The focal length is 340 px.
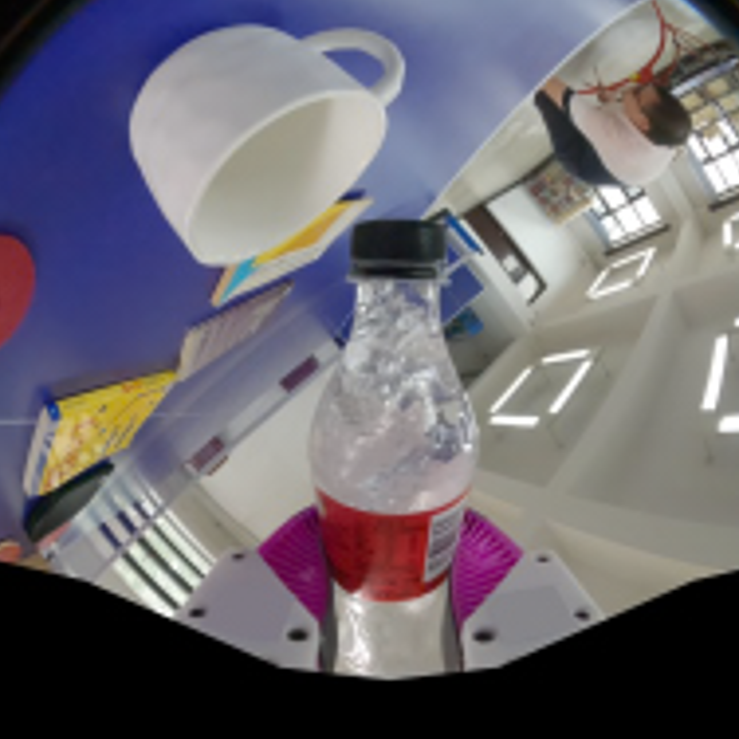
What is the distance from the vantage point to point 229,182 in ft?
0.412

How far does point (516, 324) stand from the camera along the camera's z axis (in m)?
7.363

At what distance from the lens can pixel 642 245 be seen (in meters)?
5.992

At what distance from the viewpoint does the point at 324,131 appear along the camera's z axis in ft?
0.415

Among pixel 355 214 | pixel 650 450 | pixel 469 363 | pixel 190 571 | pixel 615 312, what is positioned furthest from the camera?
pixel 469 363

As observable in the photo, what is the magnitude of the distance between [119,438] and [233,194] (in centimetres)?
47.7

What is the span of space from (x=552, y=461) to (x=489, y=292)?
4490 mm

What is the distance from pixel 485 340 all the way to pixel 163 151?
916.7 centimetres

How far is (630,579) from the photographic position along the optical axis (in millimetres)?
1765

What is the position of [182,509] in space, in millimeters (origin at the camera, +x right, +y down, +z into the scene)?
(-3342, 2452, 5057)

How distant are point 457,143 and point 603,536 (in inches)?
103.85

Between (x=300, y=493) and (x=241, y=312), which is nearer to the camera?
(x=241, y=312)

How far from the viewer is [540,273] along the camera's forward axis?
307.19 inches

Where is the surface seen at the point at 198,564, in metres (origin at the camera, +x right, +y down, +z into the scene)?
(-2.817, 3.125, 4.363)

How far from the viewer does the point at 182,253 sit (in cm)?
25.1

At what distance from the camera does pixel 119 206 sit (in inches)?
5.64

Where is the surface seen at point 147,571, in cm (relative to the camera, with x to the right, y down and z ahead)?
(-286.1, 253.8, 301.4)

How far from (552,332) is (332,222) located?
748.5 cm

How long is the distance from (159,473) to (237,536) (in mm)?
5307

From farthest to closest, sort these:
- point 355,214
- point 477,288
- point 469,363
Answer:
point 469,363, point 477,288, point 355,214

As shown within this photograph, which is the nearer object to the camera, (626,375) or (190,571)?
(626,375)

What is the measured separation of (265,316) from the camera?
590mm

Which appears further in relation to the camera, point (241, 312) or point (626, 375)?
point (626, 375)
